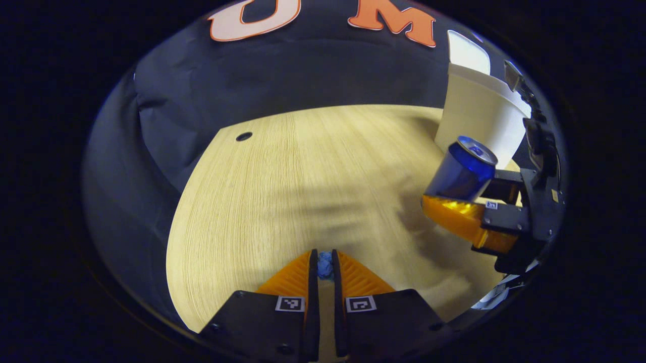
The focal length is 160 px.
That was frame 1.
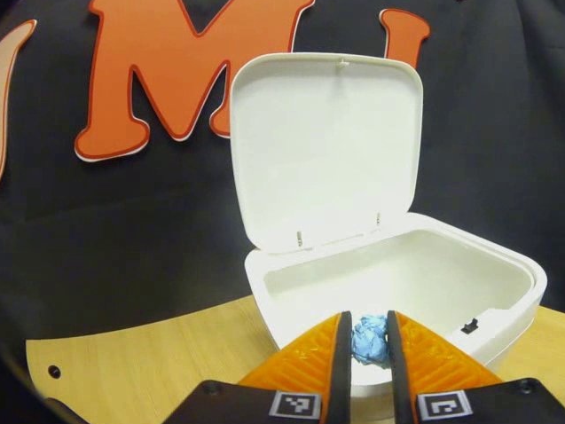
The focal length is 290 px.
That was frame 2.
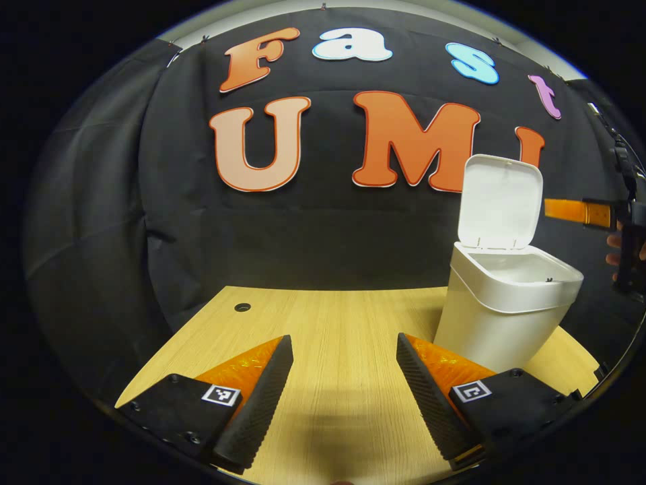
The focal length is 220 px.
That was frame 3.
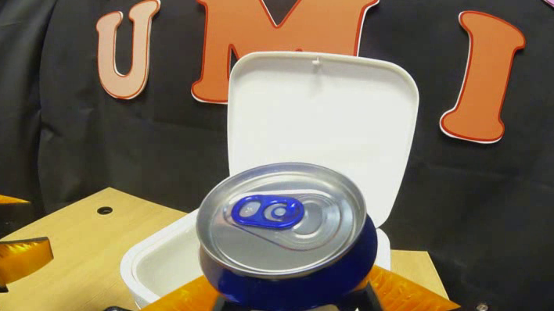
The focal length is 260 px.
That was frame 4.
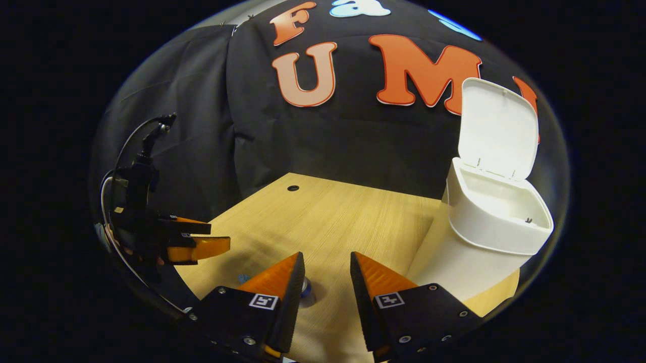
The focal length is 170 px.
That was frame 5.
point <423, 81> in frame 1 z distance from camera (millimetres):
453
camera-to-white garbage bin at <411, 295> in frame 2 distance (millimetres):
304
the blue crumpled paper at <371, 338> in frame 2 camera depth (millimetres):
133
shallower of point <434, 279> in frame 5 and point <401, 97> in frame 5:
point <434, 279> in frame 5
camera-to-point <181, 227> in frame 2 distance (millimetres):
468
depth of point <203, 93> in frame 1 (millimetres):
355
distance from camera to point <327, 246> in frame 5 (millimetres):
406
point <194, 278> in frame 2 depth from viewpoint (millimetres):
521
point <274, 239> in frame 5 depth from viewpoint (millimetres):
435
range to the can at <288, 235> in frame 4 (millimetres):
79
